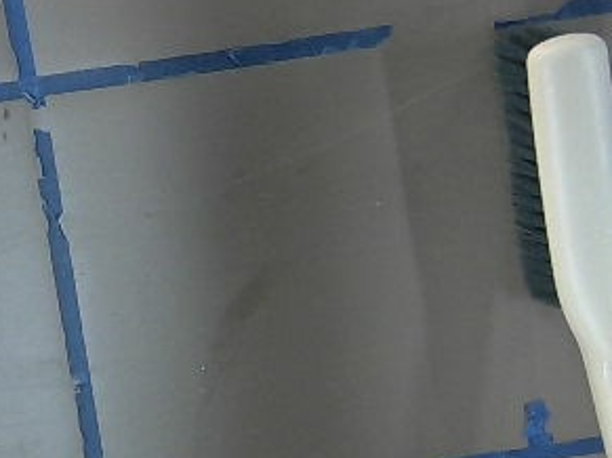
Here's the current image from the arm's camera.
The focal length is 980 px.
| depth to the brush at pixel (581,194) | 471 mm. |
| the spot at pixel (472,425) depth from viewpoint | 549 mm. |
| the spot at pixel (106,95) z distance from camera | 483 mm. |
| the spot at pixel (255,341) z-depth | 521 mm. |
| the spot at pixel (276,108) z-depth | 497 mm. |
